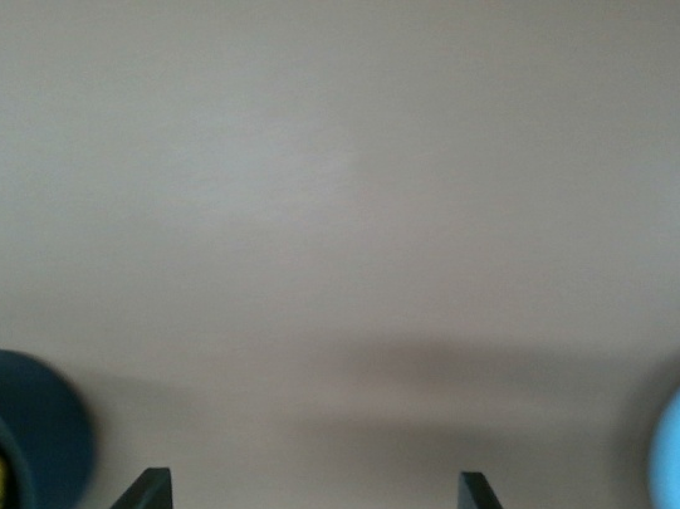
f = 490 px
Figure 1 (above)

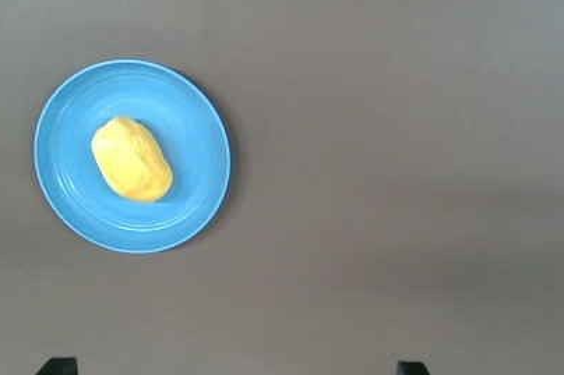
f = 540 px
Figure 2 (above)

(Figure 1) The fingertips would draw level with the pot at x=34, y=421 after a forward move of 16.2 centimeters.
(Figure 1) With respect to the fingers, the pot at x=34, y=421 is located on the left.
